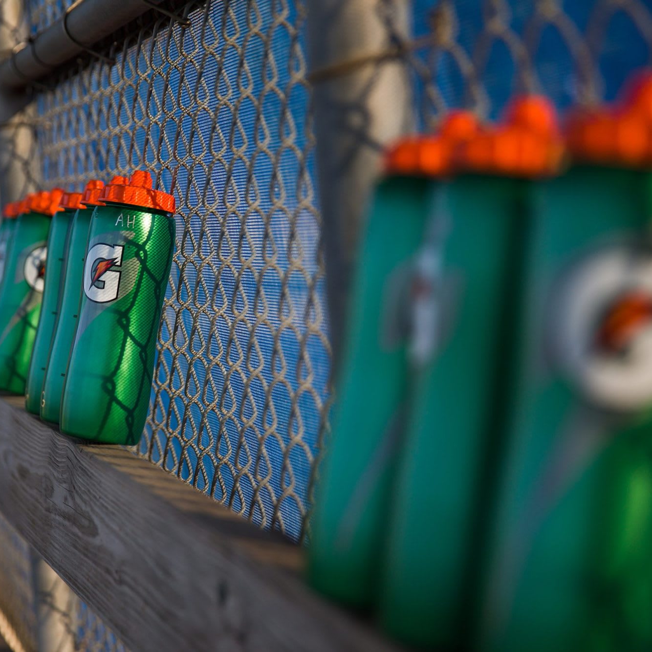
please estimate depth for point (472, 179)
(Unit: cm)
Its depth is about 56.4 cm.
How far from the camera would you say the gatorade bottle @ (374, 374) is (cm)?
Roughly 61.7 cm from the viewpoint.
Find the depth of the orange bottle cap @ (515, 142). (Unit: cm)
Roughly 55.5 cm.
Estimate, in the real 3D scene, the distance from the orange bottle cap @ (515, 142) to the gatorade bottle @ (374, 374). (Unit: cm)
Roughly 14.3 cm in a straight line.
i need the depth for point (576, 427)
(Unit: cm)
Estimated at 52.1 cm.
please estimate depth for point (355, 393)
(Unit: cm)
About 62.6 cm.
